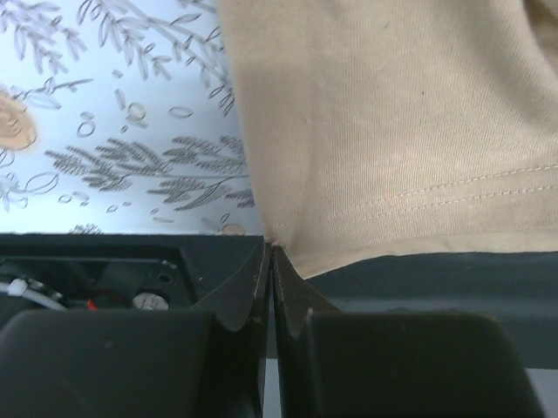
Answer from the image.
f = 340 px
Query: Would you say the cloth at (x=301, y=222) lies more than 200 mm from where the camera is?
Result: No
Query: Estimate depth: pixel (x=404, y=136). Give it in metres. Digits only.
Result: 0.127
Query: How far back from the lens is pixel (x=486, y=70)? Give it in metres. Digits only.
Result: 0.111
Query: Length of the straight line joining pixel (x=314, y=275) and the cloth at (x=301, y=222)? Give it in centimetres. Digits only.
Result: 3.4
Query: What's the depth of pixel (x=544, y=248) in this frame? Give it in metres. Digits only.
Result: 0.152
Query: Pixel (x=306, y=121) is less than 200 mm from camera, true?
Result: Yes
